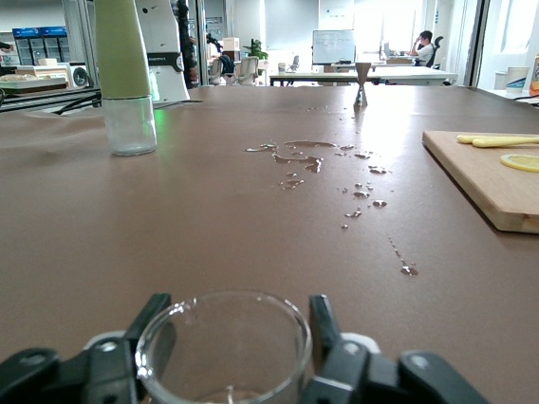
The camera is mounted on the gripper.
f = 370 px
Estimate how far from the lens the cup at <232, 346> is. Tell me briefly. Approximately 14.9 cm.
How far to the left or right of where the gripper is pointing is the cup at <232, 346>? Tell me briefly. 0.3 cm left.
